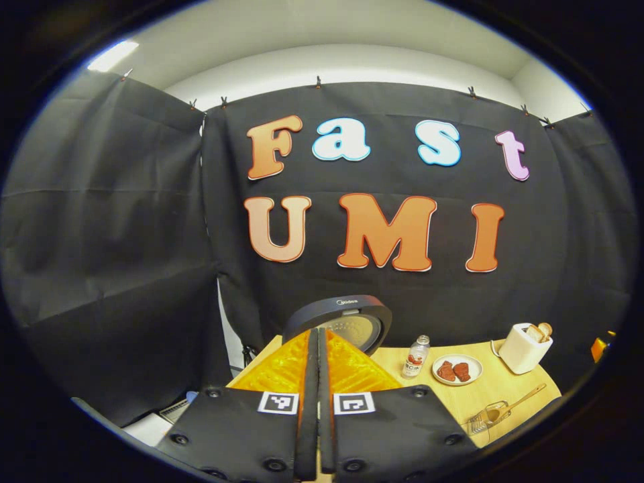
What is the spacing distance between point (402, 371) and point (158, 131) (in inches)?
58.02

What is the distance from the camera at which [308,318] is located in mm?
339

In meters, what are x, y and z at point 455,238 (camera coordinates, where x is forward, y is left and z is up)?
(0.717, -0.517, 0.015)

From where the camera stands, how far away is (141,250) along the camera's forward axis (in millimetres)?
586

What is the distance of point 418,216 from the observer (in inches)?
29.16

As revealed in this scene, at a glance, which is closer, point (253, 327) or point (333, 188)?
point (333, 188)

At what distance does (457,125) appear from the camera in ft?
2.14

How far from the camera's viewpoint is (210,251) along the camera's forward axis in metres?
0.99

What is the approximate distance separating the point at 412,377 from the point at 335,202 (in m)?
0.79

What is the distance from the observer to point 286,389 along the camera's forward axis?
5.9 cm

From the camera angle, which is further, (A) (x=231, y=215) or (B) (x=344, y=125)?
(A) (x=231, y=215)

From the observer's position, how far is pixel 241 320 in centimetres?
106.5

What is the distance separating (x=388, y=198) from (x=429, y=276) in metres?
0.38

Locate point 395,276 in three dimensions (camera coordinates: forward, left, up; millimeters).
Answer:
(790, -287, -155)

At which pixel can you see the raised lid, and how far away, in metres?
[349,322], 0.396 metres

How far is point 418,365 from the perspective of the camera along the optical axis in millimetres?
534

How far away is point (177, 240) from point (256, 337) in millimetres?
771

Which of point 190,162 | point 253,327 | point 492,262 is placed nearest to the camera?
point 492,262

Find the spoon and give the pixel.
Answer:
[513,402]
